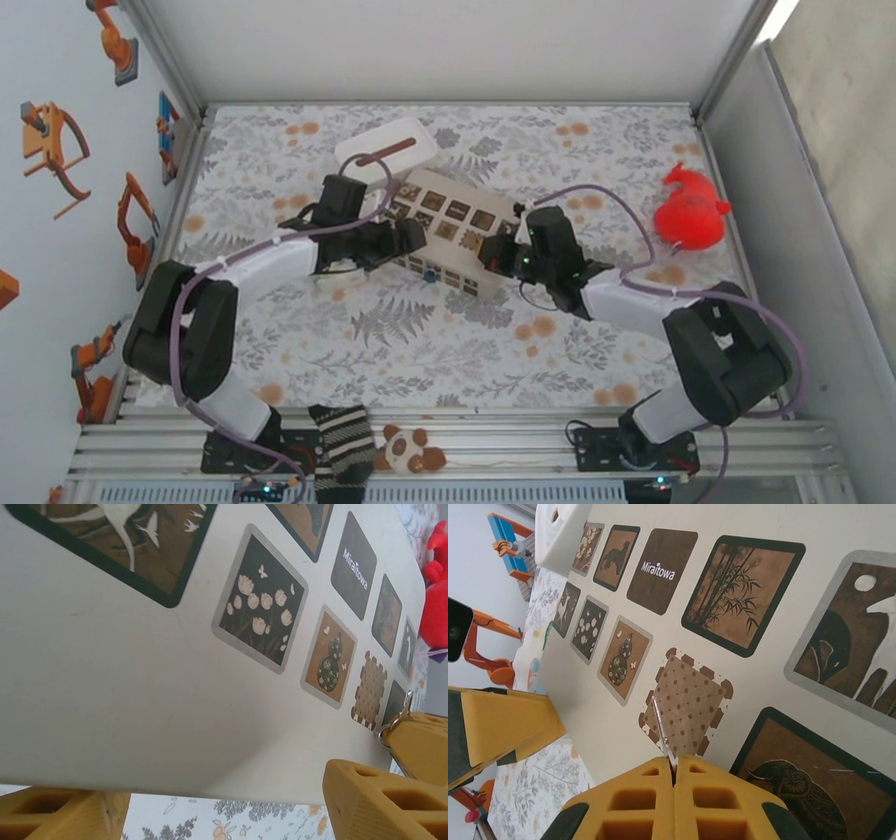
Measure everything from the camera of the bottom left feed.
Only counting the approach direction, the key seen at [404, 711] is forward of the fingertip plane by 7.5 centimetres.
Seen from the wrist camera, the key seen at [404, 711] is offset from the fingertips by 11.2 centimetres to the right.
